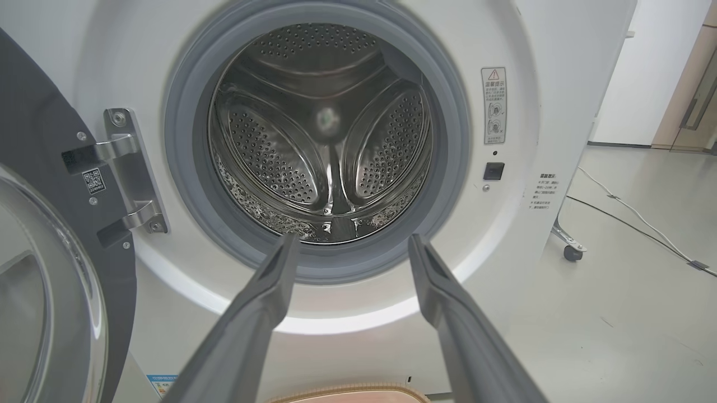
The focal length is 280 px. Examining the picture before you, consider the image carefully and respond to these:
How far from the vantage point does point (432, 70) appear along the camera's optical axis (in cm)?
24.8

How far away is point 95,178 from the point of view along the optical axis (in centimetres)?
21.7

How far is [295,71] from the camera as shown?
49.9cm

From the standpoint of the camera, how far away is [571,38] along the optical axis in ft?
0.768

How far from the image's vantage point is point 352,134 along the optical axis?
58.7cm

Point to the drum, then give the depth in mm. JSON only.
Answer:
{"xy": [324, 140], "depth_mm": 582}

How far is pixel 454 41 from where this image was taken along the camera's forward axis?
24.4cm

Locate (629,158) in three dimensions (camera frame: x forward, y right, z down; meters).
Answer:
(2.081, 2.202, -0.332)

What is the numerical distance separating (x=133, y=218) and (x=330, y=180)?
40.5cm

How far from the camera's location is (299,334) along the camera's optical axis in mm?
362

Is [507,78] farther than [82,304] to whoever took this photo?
Yes

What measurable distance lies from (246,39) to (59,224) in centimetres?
18.5

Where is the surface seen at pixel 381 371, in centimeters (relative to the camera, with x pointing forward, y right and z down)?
(41.4, 4.0, 26.2)

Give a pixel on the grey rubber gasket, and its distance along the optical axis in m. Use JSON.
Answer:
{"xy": [185, 168], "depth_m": 0.272}

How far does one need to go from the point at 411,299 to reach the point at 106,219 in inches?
13.59

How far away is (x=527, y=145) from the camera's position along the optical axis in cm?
28.5

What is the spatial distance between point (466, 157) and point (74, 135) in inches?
13.69

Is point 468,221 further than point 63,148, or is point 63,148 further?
point 468,221

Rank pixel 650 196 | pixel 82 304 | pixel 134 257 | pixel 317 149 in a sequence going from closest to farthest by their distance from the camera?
pixel 82 304 → pixel 134 257 → pixel 317 149 → pixel 650 196
